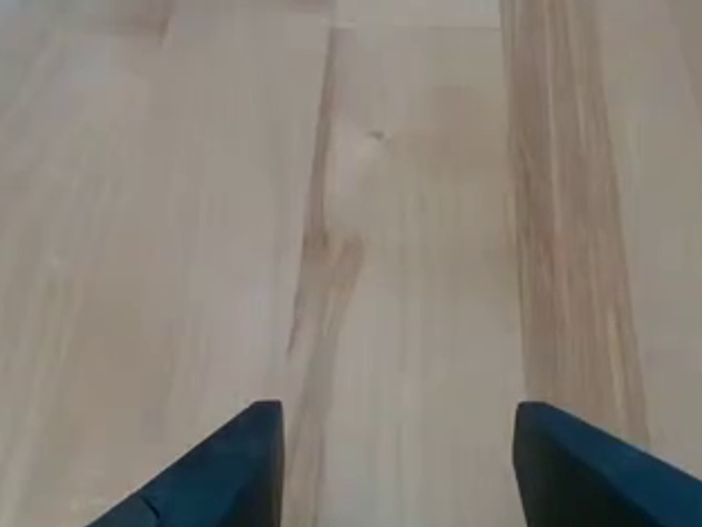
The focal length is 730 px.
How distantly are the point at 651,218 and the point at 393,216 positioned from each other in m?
0.058

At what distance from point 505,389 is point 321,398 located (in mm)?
36

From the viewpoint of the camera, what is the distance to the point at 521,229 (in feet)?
0.544

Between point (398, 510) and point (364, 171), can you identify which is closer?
point (398, 510)

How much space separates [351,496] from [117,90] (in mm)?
128

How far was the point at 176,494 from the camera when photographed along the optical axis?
0.072 metres

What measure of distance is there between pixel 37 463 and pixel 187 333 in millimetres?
39

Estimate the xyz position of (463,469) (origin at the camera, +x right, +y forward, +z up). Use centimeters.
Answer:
(2.1, 13.3, -3.8)

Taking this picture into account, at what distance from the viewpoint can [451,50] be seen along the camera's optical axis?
0.203m

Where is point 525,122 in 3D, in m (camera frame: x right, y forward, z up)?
(0.044, 0.186, 0.035)

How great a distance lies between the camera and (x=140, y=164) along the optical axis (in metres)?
0.181

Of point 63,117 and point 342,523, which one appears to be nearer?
point 342,523

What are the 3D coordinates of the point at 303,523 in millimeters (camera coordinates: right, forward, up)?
(-9, 128, -47)

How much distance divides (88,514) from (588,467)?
9.3 cm

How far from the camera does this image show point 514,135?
0.601 feet

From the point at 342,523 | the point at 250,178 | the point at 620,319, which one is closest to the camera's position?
the point at 342,523

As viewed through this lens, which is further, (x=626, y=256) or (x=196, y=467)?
(x=626, y=256)

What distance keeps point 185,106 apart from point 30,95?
0.044 m

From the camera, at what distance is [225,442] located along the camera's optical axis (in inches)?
3.44

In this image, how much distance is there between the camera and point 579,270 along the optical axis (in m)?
0.159

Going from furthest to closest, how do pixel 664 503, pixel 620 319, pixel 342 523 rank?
1. pixel 620 319
2. pixel 342 523
3. pixel 664 503

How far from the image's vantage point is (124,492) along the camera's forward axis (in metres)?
0.132

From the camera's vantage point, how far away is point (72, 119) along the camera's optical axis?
0.191 metres
